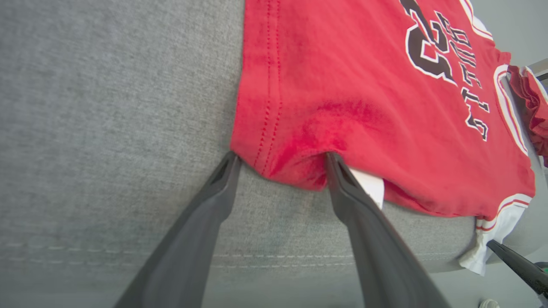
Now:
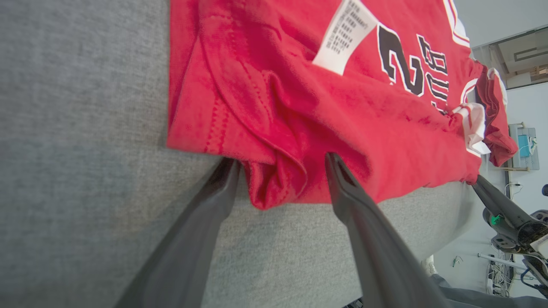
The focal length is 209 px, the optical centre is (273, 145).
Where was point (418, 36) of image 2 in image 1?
[435, 11]
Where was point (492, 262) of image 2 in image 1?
out of view
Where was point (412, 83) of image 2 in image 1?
[437, 40]
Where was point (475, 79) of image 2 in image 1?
[505, 66]
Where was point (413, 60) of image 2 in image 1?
[434, 24]
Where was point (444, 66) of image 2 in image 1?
[467, 40]
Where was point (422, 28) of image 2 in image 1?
[438, 7]
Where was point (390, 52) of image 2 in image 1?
[411, 10]
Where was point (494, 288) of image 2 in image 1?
out of view
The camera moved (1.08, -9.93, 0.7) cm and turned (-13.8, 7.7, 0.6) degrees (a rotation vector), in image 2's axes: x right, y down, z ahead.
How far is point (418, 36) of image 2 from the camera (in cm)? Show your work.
In image 1: (435, 11)
Lens distortion: too large to triangulate
Depth ≈ 20.1 cm
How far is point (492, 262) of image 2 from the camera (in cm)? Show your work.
In image 1: out of view, so can't triangulate
Depth ≈ 161.3 cm
